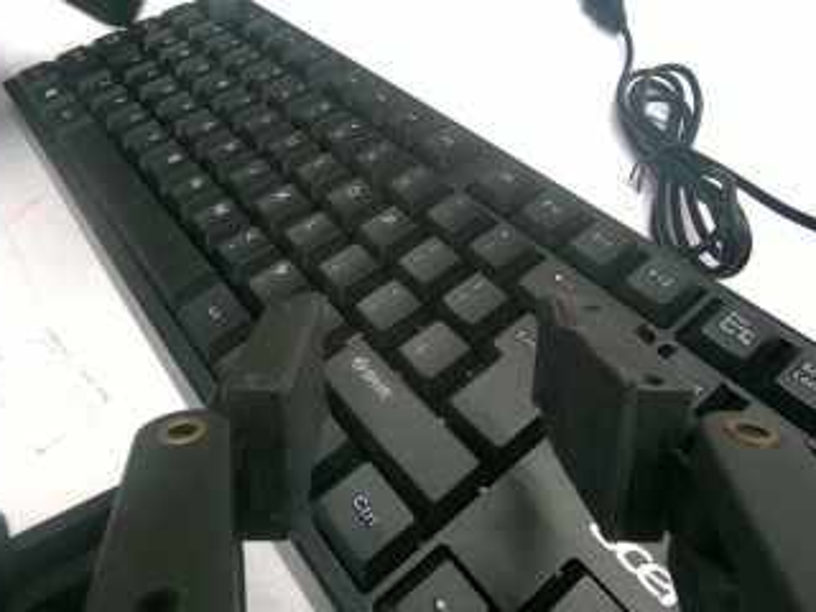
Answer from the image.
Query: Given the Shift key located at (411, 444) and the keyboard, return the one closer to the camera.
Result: I'd say the Shift key.
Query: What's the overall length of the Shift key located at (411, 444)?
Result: I make the Shift key located at (411, 444) about 48mm.
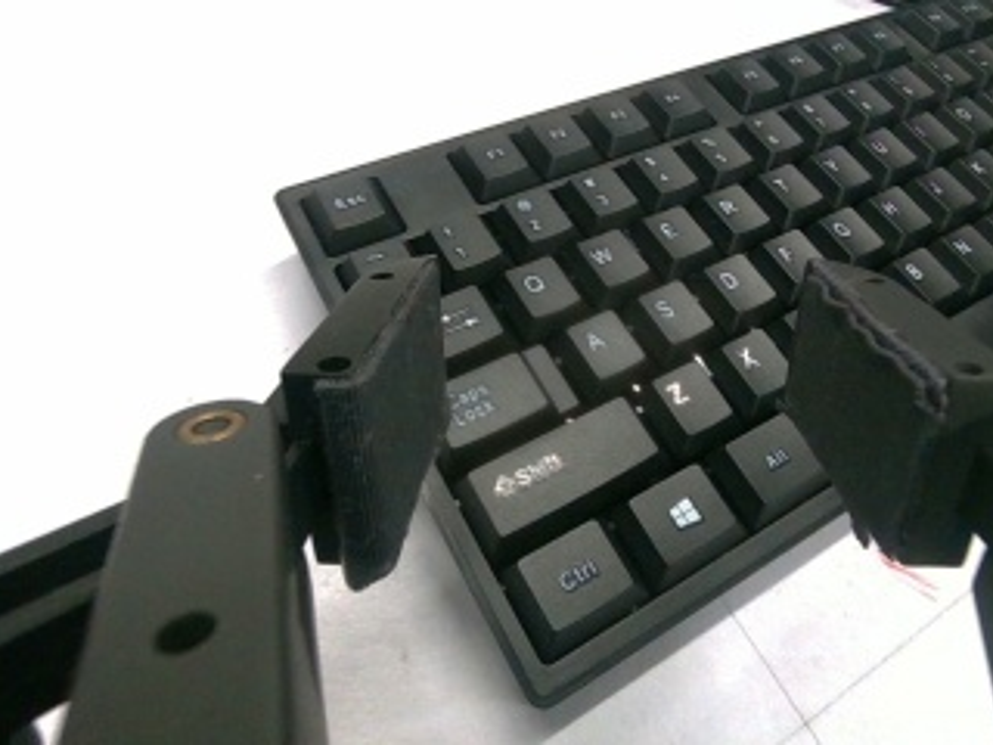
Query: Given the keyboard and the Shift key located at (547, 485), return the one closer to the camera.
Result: I'd say the Shift key.
